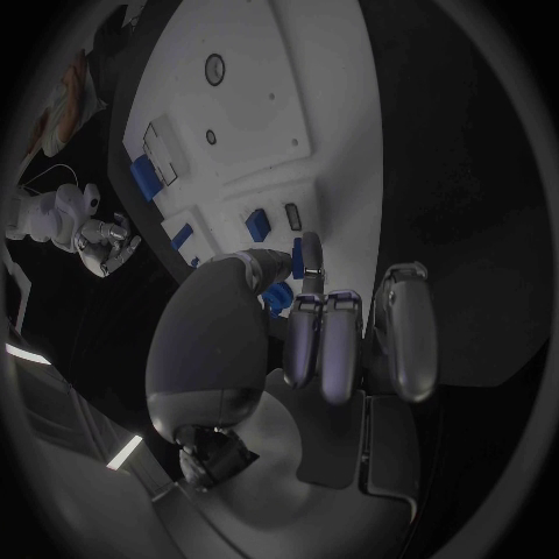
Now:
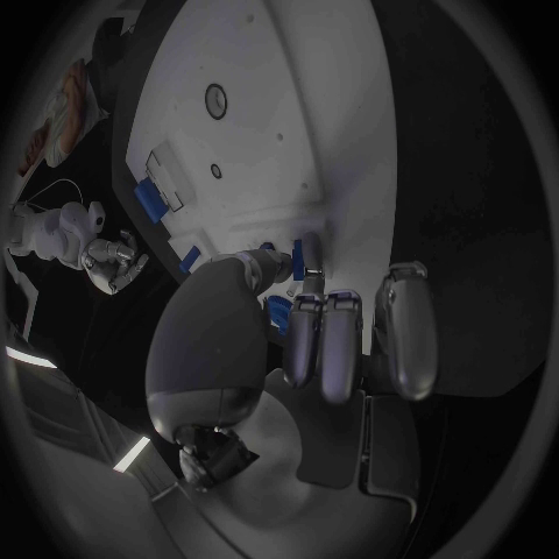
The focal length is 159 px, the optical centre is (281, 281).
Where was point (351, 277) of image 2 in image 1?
[343, 244]
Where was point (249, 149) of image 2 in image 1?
[244, 112]
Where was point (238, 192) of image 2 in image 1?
[231, 157]
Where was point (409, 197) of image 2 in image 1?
[397, 153]
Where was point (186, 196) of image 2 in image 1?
[181, 168]
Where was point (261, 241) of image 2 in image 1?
[252, 208]
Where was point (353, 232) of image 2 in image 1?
[344, 191]
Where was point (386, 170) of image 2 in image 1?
[372, 126]
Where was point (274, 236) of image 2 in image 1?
[265, 201]
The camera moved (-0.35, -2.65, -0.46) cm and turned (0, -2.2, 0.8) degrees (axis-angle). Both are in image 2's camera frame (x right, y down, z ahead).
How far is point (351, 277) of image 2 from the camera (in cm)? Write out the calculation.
In image 1: (343, 244)
Lens distortion: too large to triangulate
Depth ≈ 14.6 cm
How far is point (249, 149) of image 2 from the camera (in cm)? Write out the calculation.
In image 1: (244, 112)
Lens distortion: too large to triangulate
Depth ≈ 9.7 cm
